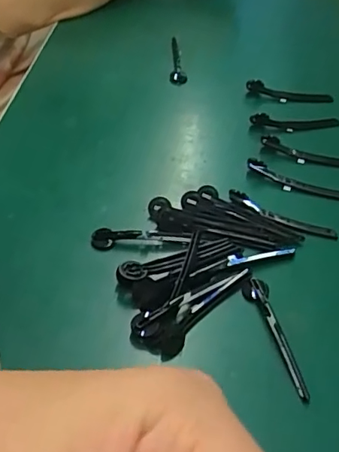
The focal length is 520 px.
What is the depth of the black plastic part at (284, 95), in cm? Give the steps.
Edge pixels: (245, 84), (332, 102)
True size ≈ 7.4 cm
Apparent size = √((332 − 245)² + (102 − 84)²) = 89 px
Distance = focal length × true size ÷ apparent size = 520 × 7.4 ÷ 89 = 43.2 cm
